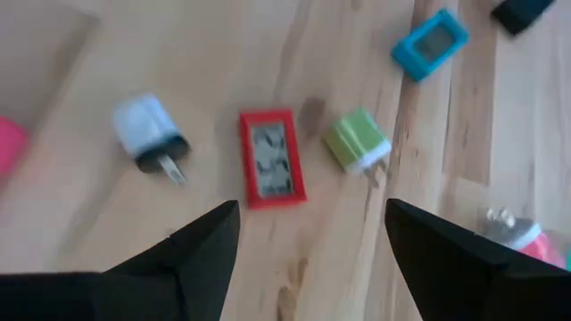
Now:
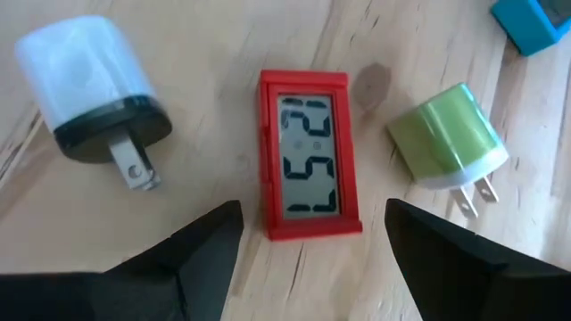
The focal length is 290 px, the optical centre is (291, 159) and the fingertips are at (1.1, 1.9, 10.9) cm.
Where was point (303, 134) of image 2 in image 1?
[268, 146]
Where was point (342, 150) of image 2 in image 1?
[291, 154]
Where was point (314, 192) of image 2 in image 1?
[276, 181]
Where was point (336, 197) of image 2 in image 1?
[291, 183]
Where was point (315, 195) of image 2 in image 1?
[277, 182]
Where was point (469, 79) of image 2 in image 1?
[379, 101]
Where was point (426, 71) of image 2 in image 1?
[348, 99]
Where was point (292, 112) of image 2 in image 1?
[260, 135]
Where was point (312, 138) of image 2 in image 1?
[273, 149]
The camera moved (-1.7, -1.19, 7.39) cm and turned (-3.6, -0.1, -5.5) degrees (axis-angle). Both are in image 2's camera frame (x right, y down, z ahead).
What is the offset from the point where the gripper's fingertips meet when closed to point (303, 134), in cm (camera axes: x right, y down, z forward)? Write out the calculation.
Match in image 1: (268, 146)
Lens distortion: small
Corrected for the turn = (268, 146) rotated by (3.6, 0.1, 5.5) degrees = (271, 126)
Parallax in x = 271 - 303 = -32 px
Pixels from centre = 271 - 291 = -20 px
Depth = (focal length * move right - pixels from centre * move ahead) / parallax = (290 * (-1.7) - (-20) * 7.39) / (-32) = (-493 - (-147.8)) / (-32) = -345.2 / (-32) = 10.8 cm
Right of the camera = (x - centre x) * depth / focal length = (303 - 291) * 10.8 / 290 = 0.4 cm
Down from the camera = (y - centre y) * depth / focal length = (134 - 159) * 10.8 / 290 = -0.9 cm
Offset = (right, down, depth) - fingertips = (0.4, -0.9, 10.8) - (1.1, 1.9, 10.9) = (-0.7, -2.8, -0.1) cm
Between the fingers? no
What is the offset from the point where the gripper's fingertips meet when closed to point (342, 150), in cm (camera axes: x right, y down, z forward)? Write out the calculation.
Match in image 1: (291, 154)
Lens distortion: small
Corrected for the turn = (291, 154) rotated by (3.6, 0.1, 5.5) degrees = (293, 136)
Parallax in x = 293 - 342 = -49 px
Pixels from centre = 293 - 291 = 2 px
Depth = (focal length * move right - pixels from centre * move ahead) / parallax = (290 * (-1.7) - 2 * 7.39) / (-49) = (-493 - 14.78) / (-49) = -507.78 / (-49) = 10.4 cm
Right of the camera = (x - centre x) * depth / focal length = (342 - 291) * 10.4 / 290 = 1.8 cm
Down from the camera = (y - centre y) * depth / focal length = (150 - 159) * 10.4 / 290 = -0.3 cm
Offset = (right, down, depth) - fingertips = (1.8, -0.3, 10.4) - (1.1, 1.9, 10.9) = (0.7, -2.2, -0.5) cm
Between the fingers? no
